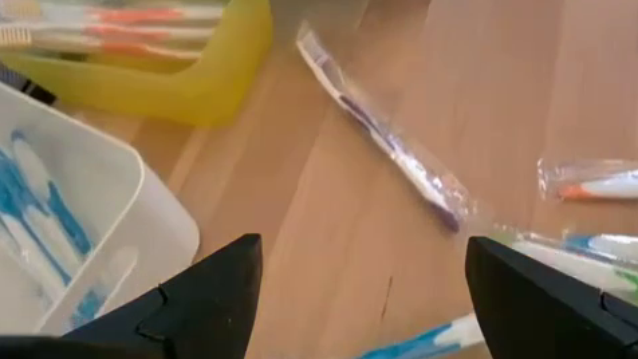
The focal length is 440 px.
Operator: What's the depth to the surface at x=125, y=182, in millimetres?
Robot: About 304 mm.
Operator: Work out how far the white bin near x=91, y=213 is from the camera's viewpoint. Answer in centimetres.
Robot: The camera is 30.0 cm from the white bin near x=91, y=213.
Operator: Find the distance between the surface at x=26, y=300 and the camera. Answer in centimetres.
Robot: Close to 27.9 cm.
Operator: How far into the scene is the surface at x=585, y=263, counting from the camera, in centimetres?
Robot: It's about 21.5 cm away.
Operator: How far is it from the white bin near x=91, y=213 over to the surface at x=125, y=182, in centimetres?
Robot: Just about 3.1 cm.
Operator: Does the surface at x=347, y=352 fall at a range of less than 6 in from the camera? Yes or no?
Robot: no
